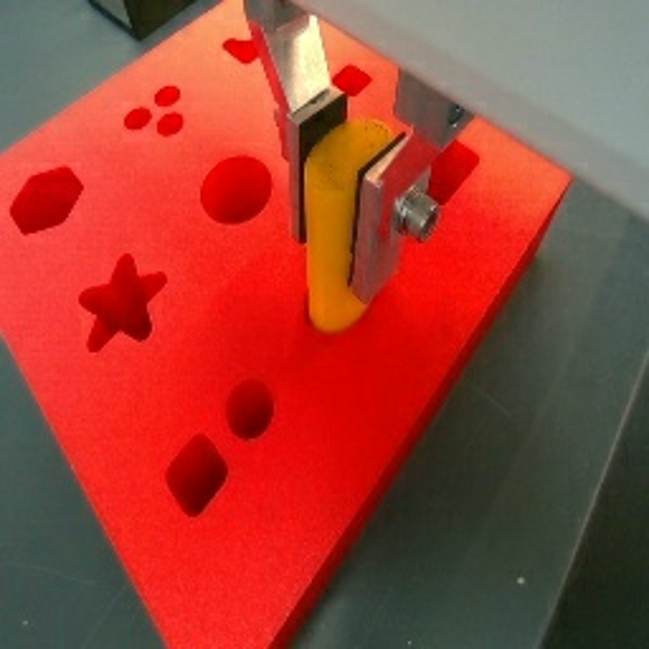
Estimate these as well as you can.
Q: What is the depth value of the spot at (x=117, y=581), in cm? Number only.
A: 17.0
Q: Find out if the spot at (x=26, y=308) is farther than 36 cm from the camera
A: nope
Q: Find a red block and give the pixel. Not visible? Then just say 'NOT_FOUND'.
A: (x=153, y=384)
